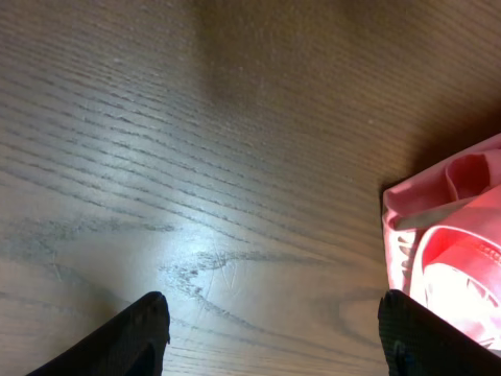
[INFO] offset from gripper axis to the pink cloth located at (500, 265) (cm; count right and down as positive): (10.3, 2.6)
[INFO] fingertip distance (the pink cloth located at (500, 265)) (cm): 11.8
